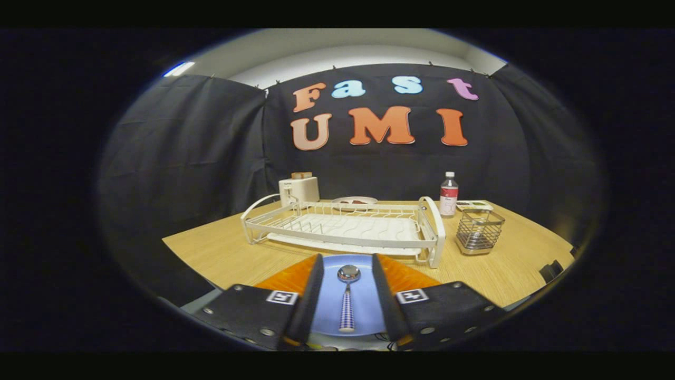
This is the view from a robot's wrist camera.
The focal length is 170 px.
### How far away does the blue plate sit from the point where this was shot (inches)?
6.3 in

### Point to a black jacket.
No black jacket in this image

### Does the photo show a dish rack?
Yes

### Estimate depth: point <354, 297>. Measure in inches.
7.4 in

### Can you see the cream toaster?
Yes

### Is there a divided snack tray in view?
No

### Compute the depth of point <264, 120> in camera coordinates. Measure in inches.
41.8 in

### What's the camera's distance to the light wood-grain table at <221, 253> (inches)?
12.9 in

